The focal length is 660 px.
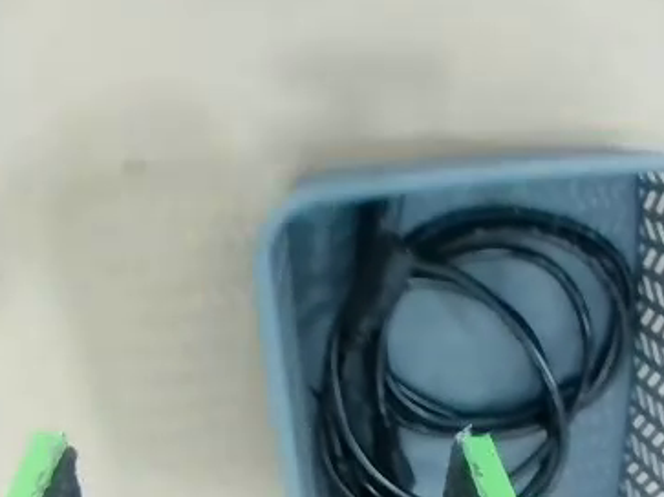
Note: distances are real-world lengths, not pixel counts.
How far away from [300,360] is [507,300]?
0.395ft

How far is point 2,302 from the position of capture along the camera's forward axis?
34.9 cm

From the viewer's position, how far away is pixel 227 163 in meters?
0.34

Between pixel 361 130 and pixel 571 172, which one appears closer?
pixel 571 172

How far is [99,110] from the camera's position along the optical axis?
1.081ft

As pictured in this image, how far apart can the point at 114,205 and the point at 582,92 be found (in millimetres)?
262

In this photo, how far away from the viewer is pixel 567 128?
0.35 meters

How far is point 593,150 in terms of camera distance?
0.35m

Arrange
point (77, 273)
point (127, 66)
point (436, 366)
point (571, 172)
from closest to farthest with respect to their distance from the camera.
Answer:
point (571, 172), point (127, 66), point (77, 273), point (436, 366)

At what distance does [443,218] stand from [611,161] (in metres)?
0.13

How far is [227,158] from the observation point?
1.117 ft

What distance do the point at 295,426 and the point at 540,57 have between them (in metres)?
0.23

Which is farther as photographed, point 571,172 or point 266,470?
point 266,470

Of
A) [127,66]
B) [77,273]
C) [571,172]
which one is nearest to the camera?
[571,172]

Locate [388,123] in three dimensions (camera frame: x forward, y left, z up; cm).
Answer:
(34.2, -2.9, 6.5)

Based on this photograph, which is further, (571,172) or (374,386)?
(374,386)

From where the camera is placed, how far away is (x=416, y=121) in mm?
343

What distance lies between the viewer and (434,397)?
1.240 ft

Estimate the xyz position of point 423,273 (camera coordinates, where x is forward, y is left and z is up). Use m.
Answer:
(0.340, -0.047, -0.013)

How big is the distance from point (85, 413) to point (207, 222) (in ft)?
0.46

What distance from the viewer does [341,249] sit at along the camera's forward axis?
1.156 feet

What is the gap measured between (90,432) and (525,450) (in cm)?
26.6

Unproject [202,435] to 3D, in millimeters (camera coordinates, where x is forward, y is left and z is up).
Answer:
(376, 76, -109)
